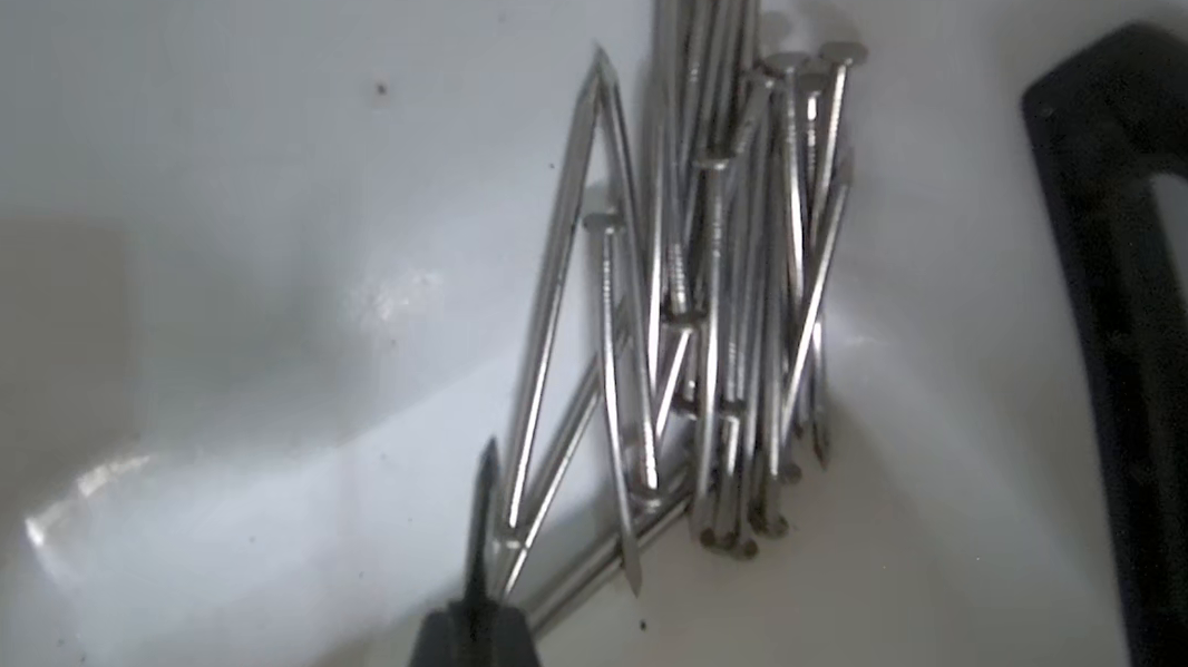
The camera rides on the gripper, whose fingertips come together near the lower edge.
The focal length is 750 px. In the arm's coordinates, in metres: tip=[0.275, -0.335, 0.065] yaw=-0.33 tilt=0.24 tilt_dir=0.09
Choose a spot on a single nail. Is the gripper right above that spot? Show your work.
Single nail: at (488, 500)
Going straight down, the gripper lands at: (442, 448)
Gap right in the picture ≈ 0.009 m
Gap up in the picture ≈ -0.013 m
Picture right, in the arm's axes = (cos(yaw), sin(yaw)) = (cos(-0.33), sin(-0.33)) = (0.946, -0.324)
Picture up, in the arm's axes = (-sin(yaw), cos(yaw)) = (0.324, 0.946)
Move = gap right × picture right + gap up × picture up = 0.009 × (0.946, -0.324) + (-0.013) × (0.324, 0.946) = (0.004, -0.015) m
Target = tip + move = (0.275, -0.335) + (0.004, -0.015) = (0.279, -0.350) m
Distance to move = √(0.004² + (-0.015)²) = 0.016 m
Lined up (within 0.02 m)? 0.016 < 0.02, so yes
